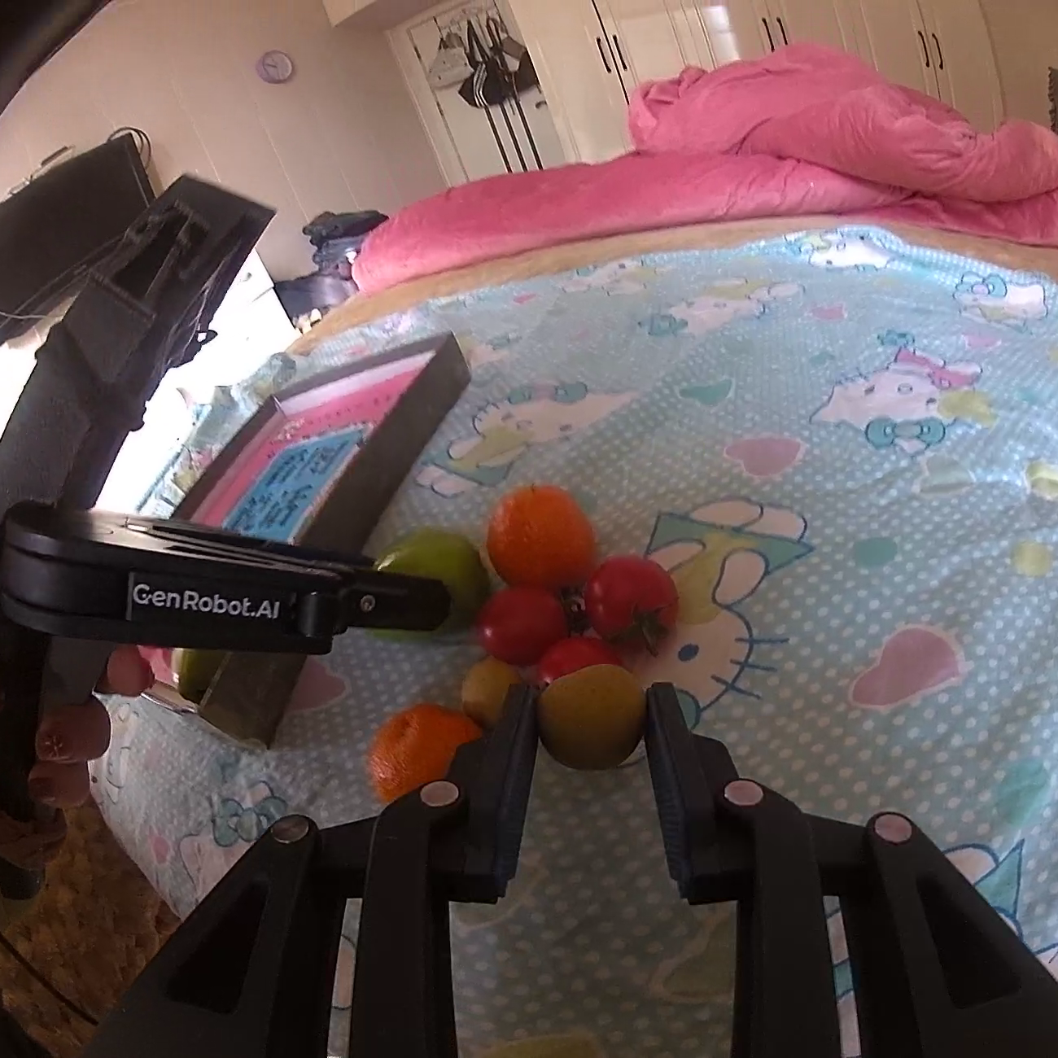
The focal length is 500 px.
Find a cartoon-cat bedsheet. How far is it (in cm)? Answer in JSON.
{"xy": [940, 509], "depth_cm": 16.3}
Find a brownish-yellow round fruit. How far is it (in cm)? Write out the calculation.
Location: (592, 710)
Opposite edges: (591, 666), (591, 769)
Size in pixels = 769 − 666 = 103 px
Real size ≈ 2.4 cm
Distance from the camera = focal length × real size / size in pixels = 500 × 2.4 / 103 = 11.7 cm
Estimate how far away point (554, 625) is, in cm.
16.7
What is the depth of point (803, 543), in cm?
17.4
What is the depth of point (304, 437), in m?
0.358
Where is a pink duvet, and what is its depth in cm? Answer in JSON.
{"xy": [723, 159], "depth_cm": 54.1}
